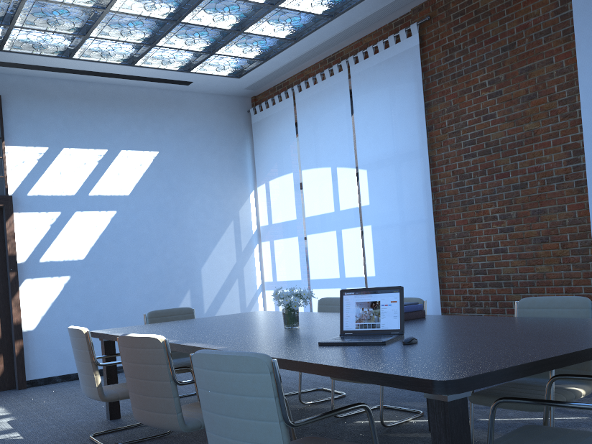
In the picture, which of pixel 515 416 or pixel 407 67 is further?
pixel 407 67

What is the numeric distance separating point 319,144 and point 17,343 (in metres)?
4.61

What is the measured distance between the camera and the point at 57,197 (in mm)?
8514

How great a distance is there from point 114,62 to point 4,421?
4512 millimetres

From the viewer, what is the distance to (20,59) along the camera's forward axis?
311 inches

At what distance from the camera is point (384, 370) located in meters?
2.43

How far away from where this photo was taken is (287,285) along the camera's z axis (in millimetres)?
9382

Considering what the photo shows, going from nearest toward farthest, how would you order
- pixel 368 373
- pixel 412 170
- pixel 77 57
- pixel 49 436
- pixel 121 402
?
1. pixel 368 373
2. pixel 49 436
3. pixel 121 402
4. pixel 412 170
5. pixel 77 57

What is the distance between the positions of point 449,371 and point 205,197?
766 centimetres

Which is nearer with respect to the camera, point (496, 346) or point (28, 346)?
point (496, 346)

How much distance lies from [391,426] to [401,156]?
3491 millimetres

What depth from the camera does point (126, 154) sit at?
908cm

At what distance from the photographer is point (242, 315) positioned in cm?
628

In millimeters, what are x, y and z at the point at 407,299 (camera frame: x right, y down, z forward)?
(907, 637, 5148)

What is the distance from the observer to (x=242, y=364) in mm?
2448

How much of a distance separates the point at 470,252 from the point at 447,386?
457 centimetres

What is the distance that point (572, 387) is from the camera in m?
3.67

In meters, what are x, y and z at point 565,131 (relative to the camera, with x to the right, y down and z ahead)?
(2.37, -0.79, 5.58)

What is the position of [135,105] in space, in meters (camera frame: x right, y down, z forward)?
(-2.28, -1.64, 9.23)

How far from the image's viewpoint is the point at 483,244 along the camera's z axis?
251 inches

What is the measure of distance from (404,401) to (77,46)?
5.45m

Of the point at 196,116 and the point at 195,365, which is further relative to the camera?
the point at 196,116

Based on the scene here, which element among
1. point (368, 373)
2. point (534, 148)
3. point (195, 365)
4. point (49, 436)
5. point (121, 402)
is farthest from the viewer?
point (121, 402)
